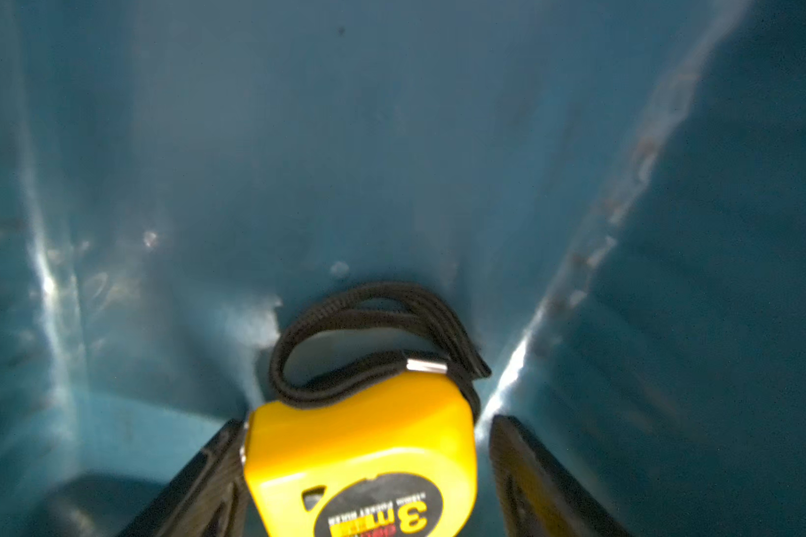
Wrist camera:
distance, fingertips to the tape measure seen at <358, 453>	1.9 cm.
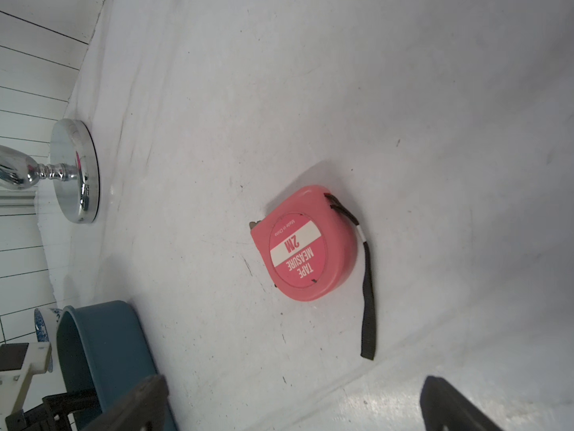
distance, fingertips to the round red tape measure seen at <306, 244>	7.5 cm.
